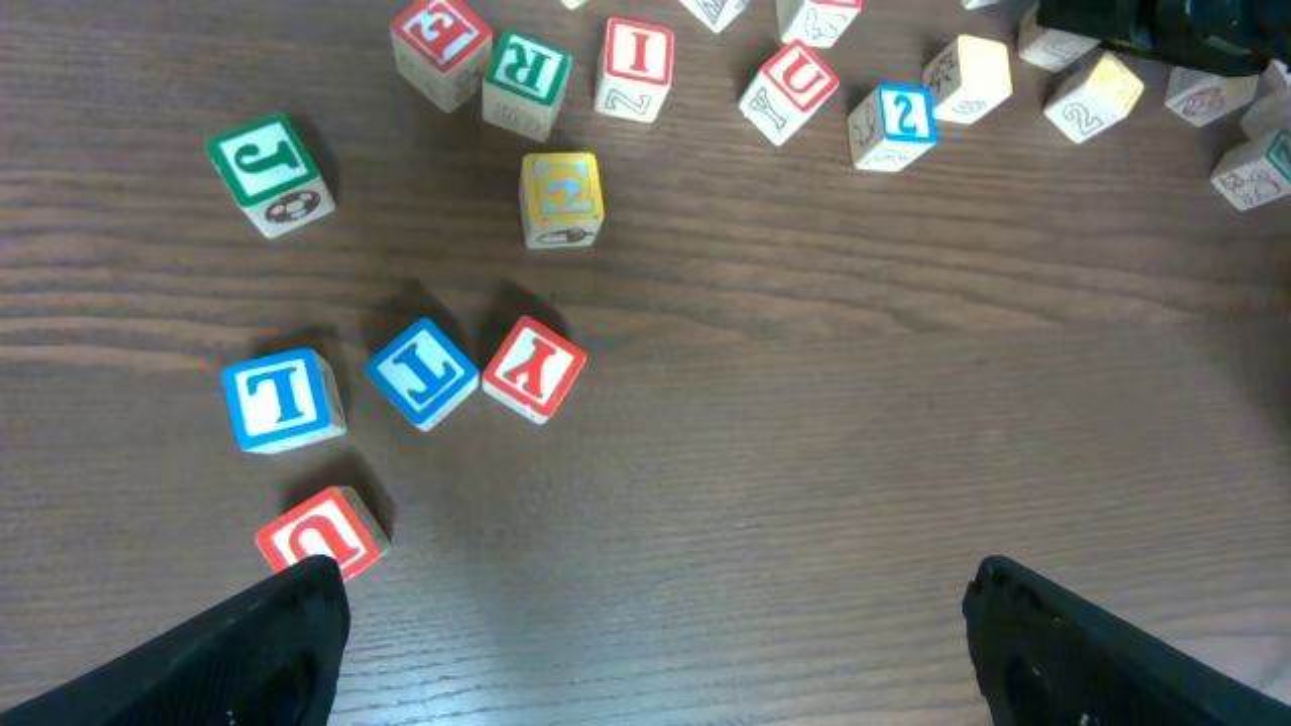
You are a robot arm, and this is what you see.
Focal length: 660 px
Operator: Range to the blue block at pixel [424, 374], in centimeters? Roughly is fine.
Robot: roughly 24 cm
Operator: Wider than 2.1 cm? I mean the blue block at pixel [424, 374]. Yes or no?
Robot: yes
